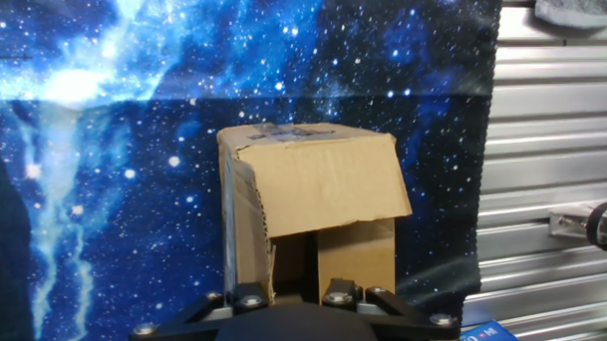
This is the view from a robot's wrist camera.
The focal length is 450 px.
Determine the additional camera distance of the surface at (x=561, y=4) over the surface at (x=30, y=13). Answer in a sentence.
The difference in camera distance, the surface at (x=561, y=4) minus the surface at (x=30, y=13), is 9.6 cm.
